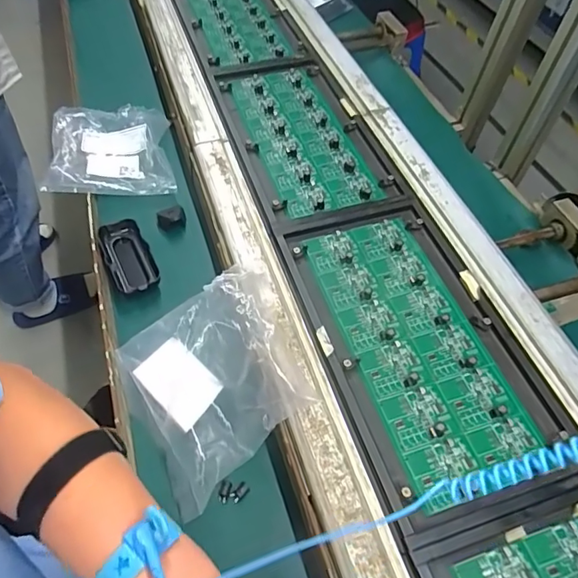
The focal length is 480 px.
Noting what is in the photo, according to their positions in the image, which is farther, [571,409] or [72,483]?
[571,409]

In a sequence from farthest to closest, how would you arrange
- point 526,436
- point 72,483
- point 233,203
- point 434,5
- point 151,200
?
point 434,5, point 151,200, point 233,203, point 526,436, point 72,483

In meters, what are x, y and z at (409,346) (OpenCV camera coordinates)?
(0.121, 0.056, 0.512)

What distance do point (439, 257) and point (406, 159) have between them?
0.157 meters

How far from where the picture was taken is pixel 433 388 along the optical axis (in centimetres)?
49.0

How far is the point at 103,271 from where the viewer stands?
577 mm

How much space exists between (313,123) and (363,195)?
150 mm

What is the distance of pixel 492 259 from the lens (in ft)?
1.867

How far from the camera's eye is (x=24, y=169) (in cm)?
96.3

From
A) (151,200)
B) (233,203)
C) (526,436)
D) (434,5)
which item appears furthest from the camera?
(434,5)

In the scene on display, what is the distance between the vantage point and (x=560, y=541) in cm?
43.1

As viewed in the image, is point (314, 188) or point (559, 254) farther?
point (559, 254)

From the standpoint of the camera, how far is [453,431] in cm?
47.0

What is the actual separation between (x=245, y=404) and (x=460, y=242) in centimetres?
31.1

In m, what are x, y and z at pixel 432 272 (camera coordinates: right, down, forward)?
(0.160, -0.021, 0.563)

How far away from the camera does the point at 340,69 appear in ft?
2.477

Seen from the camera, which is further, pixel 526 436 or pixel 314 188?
pixel 314 188

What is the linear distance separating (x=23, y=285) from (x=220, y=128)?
754mm

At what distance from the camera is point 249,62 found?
75.7 cm

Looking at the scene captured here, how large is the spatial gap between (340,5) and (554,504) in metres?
1.000

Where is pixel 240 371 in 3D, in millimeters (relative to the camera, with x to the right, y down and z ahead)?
(-48, 77, 471)

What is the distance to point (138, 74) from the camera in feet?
3.831

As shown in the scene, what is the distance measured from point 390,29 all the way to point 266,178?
0.525m
